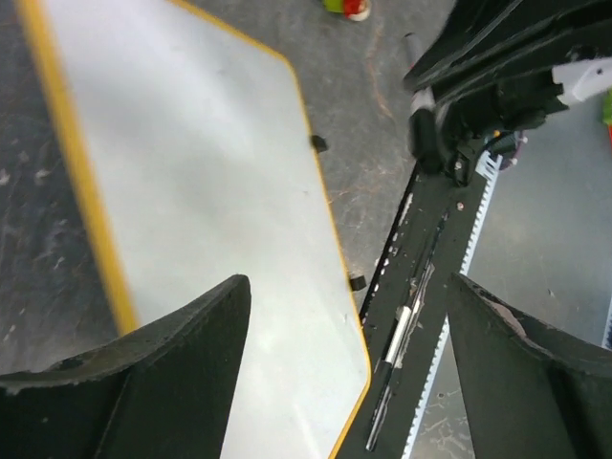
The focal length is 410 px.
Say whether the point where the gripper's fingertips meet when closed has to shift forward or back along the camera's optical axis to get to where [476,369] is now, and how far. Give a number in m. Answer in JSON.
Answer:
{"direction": "back", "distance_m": 0.041}

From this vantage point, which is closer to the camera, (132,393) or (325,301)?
(132,393)

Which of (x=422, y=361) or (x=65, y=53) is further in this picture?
(x=422, y=361)

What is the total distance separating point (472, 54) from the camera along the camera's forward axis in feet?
0.57

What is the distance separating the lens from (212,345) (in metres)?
0.11

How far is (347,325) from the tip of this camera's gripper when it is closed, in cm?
28.0

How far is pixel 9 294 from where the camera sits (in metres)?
0.35

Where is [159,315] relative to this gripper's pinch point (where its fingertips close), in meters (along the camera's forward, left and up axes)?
(0.053, 0.083, -0.021)

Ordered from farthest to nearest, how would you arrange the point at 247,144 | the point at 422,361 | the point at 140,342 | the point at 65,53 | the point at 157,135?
the point at 422,361, the point at 247,144, the point at 157,135, the point at 65,53, the point at 140,342

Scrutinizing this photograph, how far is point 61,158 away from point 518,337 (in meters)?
0.39

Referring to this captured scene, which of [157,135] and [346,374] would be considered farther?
[346,374]

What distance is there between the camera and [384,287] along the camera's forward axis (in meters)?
0.49

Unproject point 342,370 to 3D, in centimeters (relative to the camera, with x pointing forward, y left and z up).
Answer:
(37.9, -3.5, -13.0)

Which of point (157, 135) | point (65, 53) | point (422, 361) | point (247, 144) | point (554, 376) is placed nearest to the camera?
point (554, 376)

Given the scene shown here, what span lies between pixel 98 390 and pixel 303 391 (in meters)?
0.26

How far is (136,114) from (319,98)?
0.942 feet

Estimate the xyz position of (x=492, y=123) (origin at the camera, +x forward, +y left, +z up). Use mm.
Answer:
(505, -240, 136)

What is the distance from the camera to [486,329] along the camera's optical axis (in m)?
0.10

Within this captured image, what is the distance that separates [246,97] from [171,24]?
0.08m

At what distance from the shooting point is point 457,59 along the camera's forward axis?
17.8 centimetres

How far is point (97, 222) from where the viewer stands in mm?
186

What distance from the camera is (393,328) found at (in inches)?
19.24

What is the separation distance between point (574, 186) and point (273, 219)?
1.912 ft

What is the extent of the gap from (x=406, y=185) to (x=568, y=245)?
33.4 centimetres

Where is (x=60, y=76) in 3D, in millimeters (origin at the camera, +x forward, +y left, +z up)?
(186, 102, 64)

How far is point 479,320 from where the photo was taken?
0.10 meters

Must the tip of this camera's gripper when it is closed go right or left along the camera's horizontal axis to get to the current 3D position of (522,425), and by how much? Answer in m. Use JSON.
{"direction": "right", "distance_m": 0.028}
